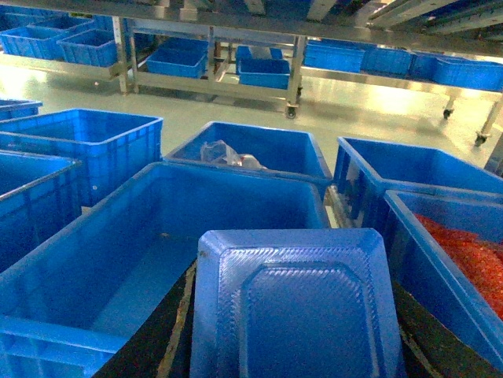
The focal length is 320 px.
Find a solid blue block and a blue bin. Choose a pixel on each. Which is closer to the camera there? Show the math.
Solid blue block: at (294, 303), depth: about 6.6 cm
Blue bin: at (114, 145), depth: about 75.2 cm
Depths: 6.6 < 75.2
Closer to the camera: solid blue block
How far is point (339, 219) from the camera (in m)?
0.888
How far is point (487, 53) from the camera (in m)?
0.823
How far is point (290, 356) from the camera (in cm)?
6.4
